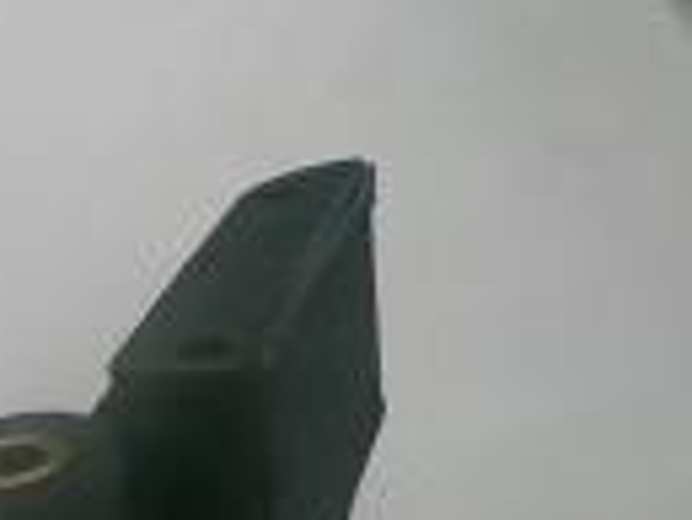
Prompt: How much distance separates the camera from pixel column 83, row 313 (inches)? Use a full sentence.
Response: The range from the camera to pixel column 83, row 313 is 8.7in.

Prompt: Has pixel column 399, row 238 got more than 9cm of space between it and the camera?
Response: yes

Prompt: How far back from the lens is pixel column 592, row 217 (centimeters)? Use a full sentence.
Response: From the lens, pixel column 592, row 217 is about 22.1cm away.

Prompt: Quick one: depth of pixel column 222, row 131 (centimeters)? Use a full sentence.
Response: The distance from the camera to pixel column 222, row 131 is 25.4cm.

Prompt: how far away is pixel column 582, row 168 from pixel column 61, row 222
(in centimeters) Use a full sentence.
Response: Between pixel column 61, row 222 and pixel column 582, row 168, the distance is 10.1cm.

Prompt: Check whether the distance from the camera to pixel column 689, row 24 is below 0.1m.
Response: no

